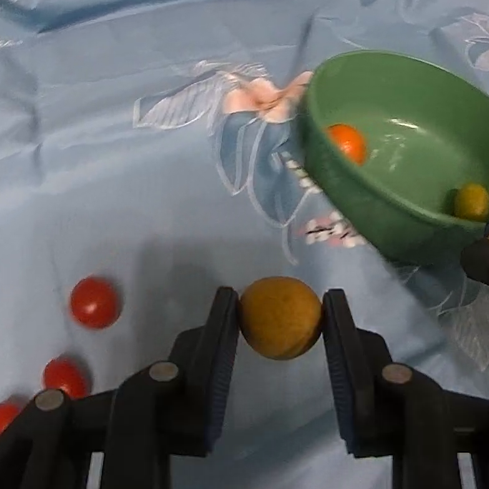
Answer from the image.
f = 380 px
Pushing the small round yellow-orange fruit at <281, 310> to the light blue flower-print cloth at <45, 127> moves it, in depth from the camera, farther
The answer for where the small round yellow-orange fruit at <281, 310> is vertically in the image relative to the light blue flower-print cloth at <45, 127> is down.
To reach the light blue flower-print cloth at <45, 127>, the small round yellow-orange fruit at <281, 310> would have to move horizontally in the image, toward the left.
